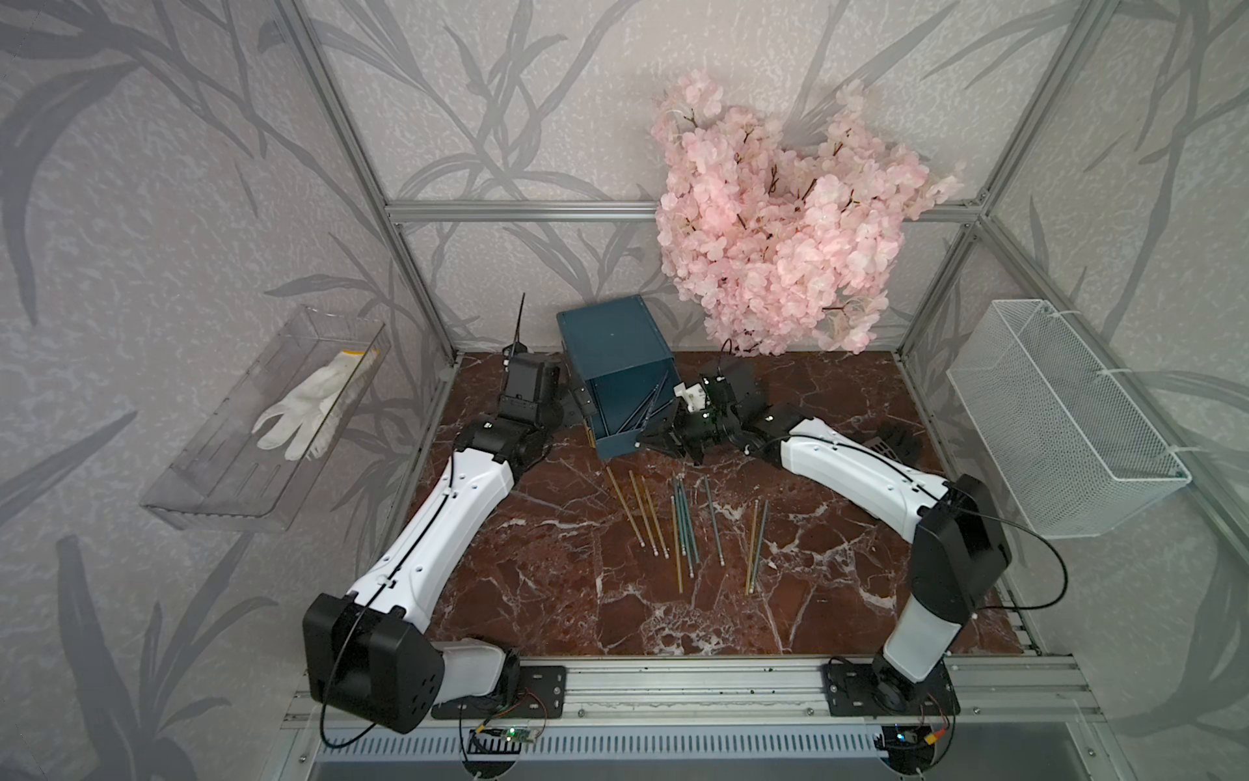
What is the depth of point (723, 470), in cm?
101.3
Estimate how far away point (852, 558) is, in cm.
89.0
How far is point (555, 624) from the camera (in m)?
0.818
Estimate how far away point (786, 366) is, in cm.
120.9
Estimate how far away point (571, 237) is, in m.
1.032
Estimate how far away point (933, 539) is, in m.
0.448
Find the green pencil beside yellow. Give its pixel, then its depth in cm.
(753, 580), 86.0 cm
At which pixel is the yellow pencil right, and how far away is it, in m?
(756, 503), 0.960 m
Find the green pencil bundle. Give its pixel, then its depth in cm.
(685, 516), 93.7 cm
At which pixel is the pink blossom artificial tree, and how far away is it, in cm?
(777, 251), 63.5 cm
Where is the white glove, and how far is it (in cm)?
(312, 411), 69.0 cm
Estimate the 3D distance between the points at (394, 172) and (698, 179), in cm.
62.0
